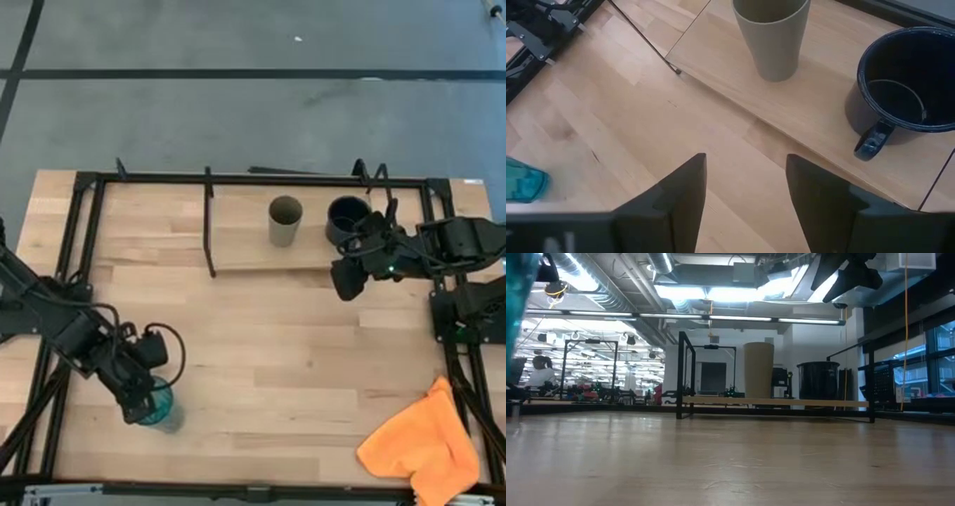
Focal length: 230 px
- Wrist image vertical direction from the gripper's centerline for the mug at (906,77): Up.
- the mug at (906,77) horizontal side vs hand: Right.
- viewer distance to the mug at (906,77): 11 in.
